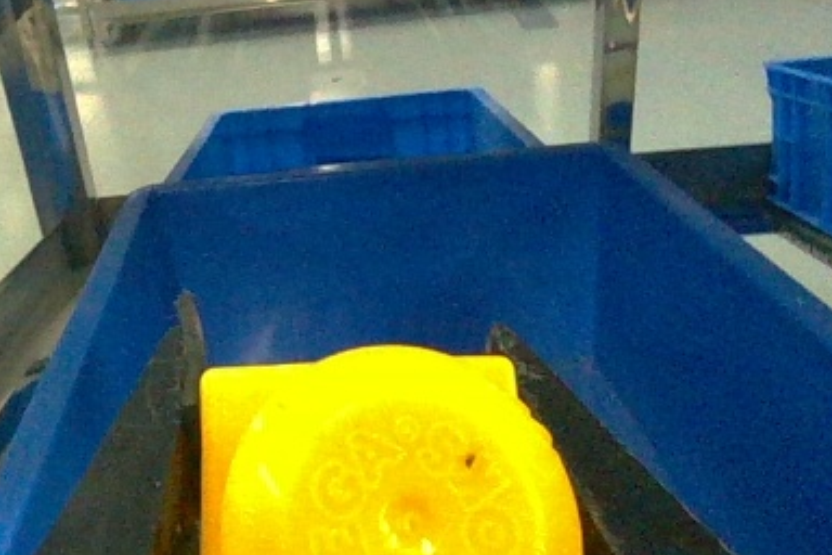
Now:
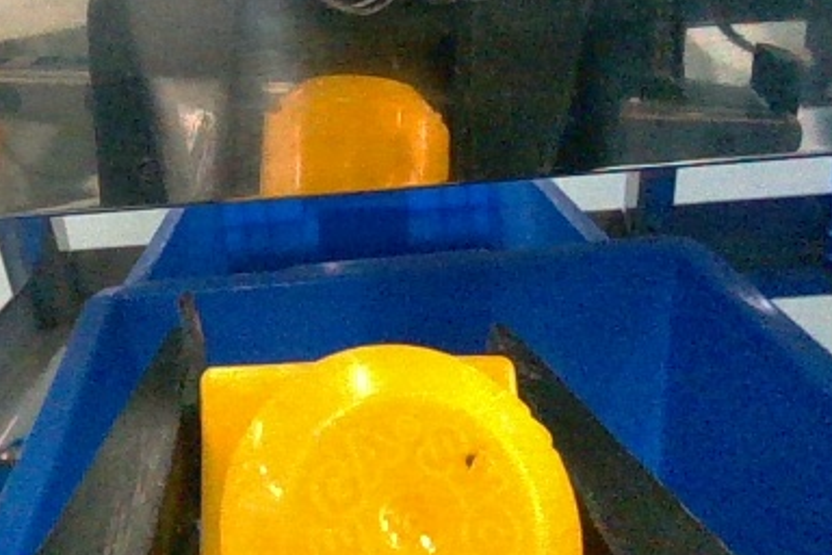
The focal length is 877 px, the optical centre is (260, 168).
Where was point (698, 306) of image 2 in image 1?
[620, 196]
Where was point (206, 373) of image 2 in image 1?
on the gripper
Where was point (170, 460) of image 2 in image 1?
on the gripper
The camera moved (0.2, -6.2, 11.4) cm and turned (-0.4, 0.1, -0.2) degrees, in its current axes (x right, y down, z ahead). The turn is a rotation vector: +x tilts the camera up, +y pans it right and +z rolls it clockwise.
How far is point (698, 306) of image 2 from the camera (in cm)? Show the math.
Match in image 1: (620, 196)
Lens distortion: small
Without the rotation = (620, 196) rotated by (0.4, -0.1, 0.2) degrees = (618, 191)
Disparity in y = 191 - 306 = -115 px
Pixels from centre = 191 - 168 = 23 px
Depth = (focal length · move down - pixels from centre · move ahead) / disparity = (877 · (-6.2) - 23 · 11.4) / (-115) = (-5437.4 - 262.2) / (-115) = -5699.6 / (-115) = 49.6 cm
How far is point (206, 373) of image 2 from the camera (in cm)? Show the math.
Match in image 1: it moves with the camera, so can't triangulate
Estimated depth ≈ 8.4 cm
